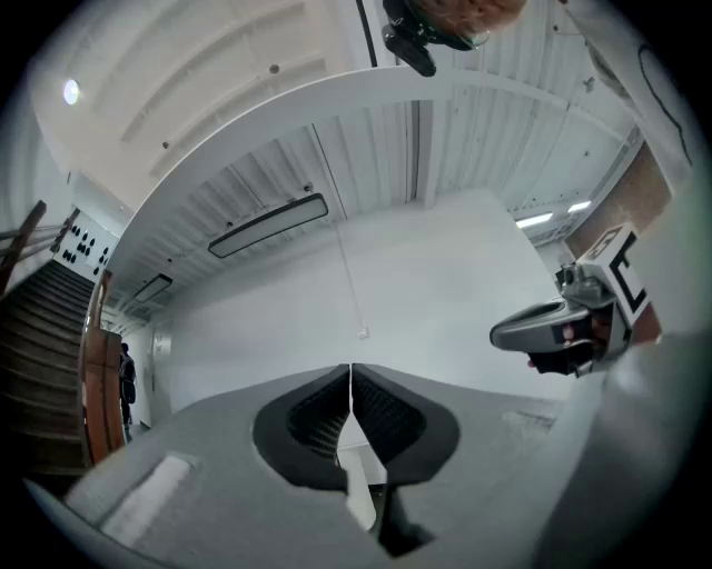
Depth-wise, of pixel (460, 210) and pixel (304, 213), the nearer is pixel (304, 213).
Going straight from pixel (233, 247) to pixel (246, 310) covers 0.77 m.
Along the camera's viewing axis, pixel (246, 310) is 1.76 m out.
